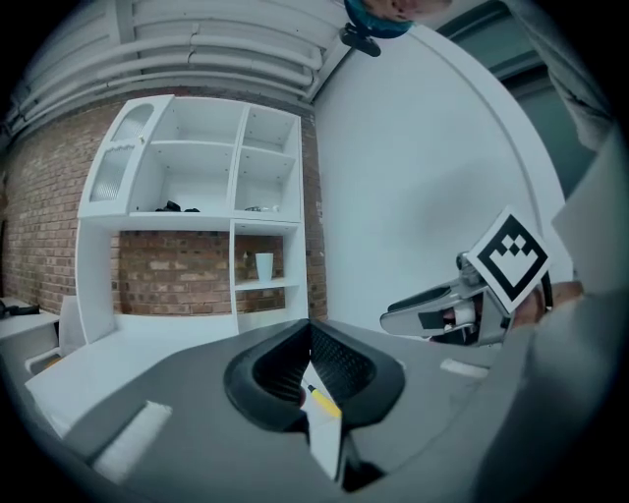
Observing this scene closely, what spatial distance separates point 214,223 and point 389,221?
78.2 cm

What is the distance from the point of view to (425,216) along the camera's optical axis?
1.655 ft

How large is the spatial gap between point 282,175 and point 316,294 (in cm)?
79.7

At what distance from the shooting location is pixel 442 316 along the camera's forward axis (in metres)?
0.109

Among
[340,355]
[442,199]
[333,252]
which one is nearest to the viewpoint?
[340,355]

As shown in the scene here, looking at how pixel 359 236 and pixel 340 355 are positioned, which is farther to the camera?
pixel 359 236

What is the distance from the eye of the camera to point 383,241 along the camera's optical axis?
67.8cm

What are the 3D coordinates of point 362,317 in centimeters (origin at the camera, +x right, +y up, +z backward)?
(29.5, -38.4, -77.8)

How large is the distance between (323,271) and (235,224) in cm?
70.2

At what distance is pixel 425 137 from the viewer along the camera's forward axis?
0.452m

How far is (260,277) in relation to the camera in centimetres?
63.5

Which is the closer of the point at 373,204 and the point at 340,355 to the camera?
the point at 340,355

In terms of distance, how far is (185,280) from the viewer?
2.119 ft

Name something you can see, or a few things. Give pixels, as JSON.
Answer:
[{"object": "screwdriver", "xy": [321, 402]}]

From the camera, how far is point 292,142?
0.724m

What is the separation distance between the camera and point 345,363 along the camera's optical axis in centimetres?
6.9

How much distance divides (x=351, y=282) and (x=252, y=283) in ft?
1.842

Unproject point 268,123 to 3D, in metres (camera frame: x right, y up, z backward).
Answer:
(-0.243, 0.749, -0.698)
